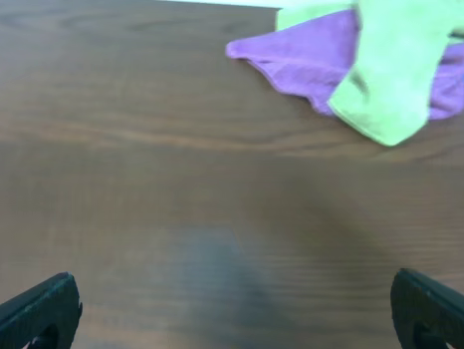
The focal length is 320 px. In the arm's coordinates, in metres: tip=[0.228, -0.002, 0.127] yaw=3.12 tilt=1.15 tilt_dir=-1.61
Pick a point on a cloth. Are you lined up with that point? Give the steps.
Cloth: at (303, 55)
Where the gripper would land if it went straight down: below the picture
Error right in the picture: about 0.091 m
Error up in the picture: about 0.329 m
Picture right, in the arm's axes = (cos(yaw), sin(yaw)) = (cos(3.12), sin(3.12)) = (-1.000, 0.022)
Picture up, in the arm's axes = (-sin(yaw), cos(yaw)) = (-0.022, -1.000)
Move = error right * picture right + error up * picture up = 0.091 * (-1.000, 0.022) + 0.329 * (-0.022, -1.000) = (-0.098, -0.327) m
Goal = tip + move = (0.228, -0.002) + (-0.098, -0.327) = (0.130, -0.329) m
Distance to move = sqrt((-0.098)^2 + (-0.327)^2) = 0.341 m
Lined up (within 0.02 m)? 0.341 >= 0.02, so no
